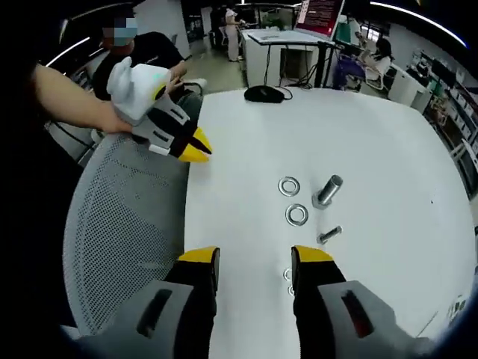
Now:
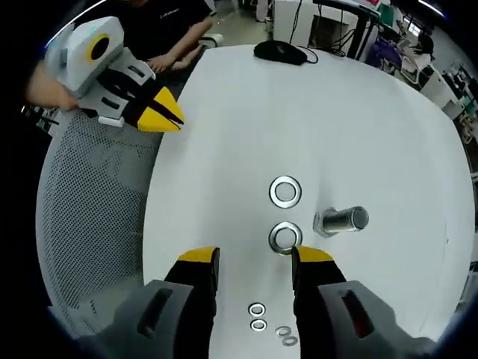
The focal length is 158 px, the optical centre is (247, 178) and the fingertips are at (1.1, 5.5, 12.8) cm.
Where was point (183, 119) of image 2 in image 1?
[211, 150]
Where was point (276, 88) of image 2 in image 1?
[267, 123]
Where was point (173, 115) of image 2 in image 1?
[205, 148]
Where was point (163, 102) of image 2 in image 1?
[199, 138]
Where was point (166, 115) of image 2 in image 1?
[200, 148]
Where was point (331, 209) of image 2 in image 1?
[322, 191]
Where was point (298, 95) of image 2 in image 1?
[283, 125]
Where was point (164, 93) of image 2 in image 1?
[199, 131]
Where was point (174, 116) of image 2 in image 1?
[206, 148]
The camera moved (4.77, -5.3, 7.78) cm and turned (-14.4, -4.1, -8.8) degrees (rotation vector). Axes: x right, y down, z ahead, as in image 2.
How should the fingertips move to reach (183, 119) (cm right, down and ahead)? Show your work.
Same point in image 1: (211, 150)
Lens distortion: too large to triangulate
Depth by eye ~ 15.7 cm
Right of the camera ~ -7.2 cm
Down from the camera ~ -6.6 cm
From the fingertips = (right, down, depth) - fingertips = (-7.2, -6.6, 15.7) - (1.1, 5.5, 12.8) = (-8.3, -12.1, 2.9) cm
If I closed now, would that point be between the fingertips? no
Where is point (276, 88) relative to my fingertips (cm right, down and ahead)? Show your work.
Same point in image 1: (267, 123)
Lens distortion: too large to triangulate
Depth by eye ~ 22.6 cm
Right of the camera ~ 4.8 cm
Down from the camera ~ -14.7 cm
From the fingertips = (right, down, depth) - fingertips = (4.8, -14.7, 22.6) - (1.1, 5.5, 12.8) = (3.7, -20.2, 9.8) cm
If I closed now, would that point be between the fingertips? no
